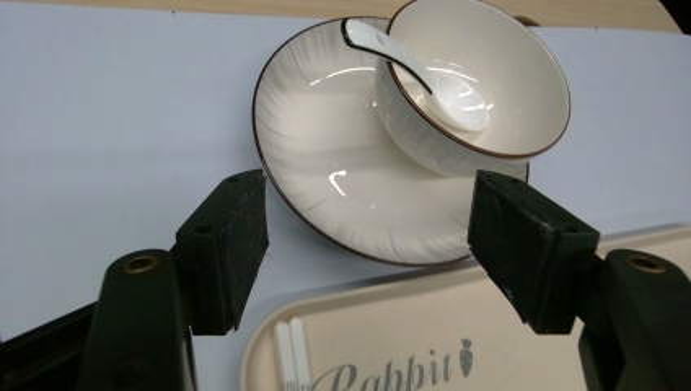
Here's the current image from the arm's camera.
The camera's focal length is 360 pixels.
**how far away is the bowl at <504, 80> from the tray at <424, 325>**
16.6 cm.

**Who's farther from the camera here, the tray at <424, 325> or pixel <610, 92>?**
Pixel <610, 92>.

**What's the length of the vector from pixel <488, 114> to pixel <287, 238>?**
15.6 cm.

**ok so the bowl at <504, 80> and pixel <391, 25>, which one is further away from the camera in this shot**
The bowl at <504, 80>.

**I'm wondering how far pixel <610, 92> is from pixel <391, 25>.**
26.8 cm.

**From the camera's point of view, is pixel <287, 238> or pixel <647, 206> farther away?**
Pixel <647, 206>.

